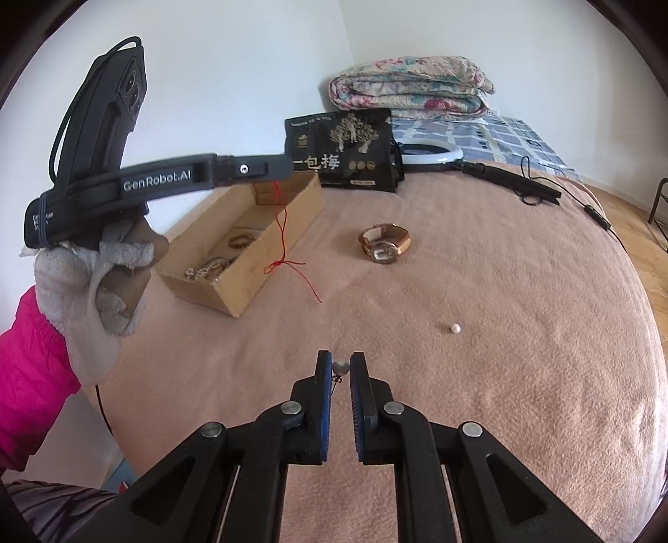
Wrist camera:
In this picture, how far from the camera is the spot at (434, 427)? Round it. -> approximately 7 cm
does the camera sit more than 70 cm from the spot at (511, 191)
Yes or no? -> no
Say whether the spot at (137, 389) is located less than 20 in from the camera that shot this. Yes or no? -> yes
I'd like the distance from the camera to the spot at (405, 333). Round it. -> approximately 23 cm
